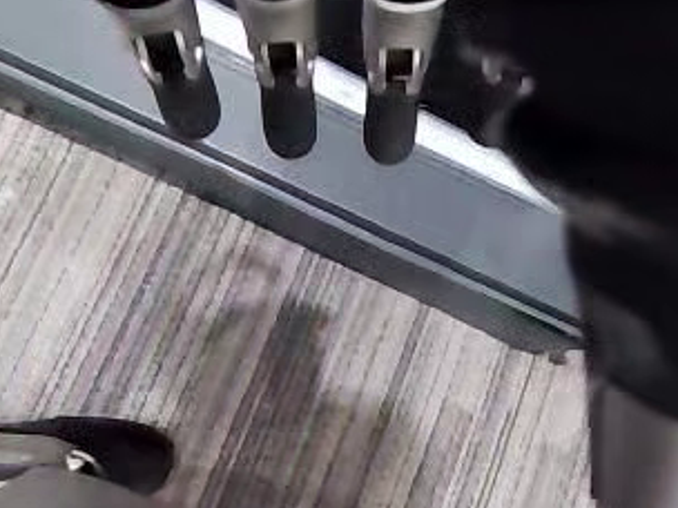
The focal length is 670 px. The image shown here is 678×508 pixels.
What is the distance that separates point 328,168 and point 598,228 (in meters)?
0.403

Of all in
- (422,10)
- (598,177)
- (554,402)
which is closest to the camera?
(598,177)

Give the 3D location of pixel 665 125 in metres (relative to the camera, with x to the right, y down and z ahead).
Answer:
(0.029, -0.011, 0.061)

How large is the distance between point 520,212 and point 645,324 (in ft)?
1.374

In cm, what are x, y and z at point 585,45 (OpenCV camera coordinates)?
(2.2, -1.9, 6.2)

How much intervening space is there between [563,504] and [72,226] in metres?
0.493

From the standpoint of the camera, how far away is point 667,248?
2.57 inches

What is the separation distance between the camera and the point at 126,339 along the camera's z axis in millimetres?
560

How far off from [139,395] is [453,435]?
0.273 meters

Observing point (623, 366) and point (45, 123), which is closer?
point (623, 366)

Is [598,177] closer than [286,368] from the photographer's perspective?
Yes

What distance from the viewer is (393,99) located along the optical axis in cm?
18.5

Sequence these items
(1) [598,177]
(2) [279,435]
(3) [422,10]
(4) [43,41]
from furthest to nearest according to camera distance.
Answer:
(2) [279,435] > (4) [43,41] > (3) [422,10] > (1) [598,177]

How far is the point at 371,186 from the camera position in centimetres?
47.0

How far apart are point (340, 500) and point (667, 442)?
1.703 feet

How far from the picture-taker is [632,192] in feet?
0.213

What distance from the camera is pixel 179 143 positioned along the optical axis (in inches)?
17.99

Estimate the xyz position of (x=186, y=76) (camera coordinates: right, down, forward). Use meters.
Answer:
(-0.035, -0.041, 0.161)

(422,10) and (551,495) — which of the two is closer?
(422,10)

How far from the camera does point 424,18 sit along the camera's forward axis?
150 mm

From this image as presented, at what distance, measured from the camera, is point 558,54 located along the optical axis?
0.065m

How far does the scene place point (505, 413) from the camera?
60.1cm

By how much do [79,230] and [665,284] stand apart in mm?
563
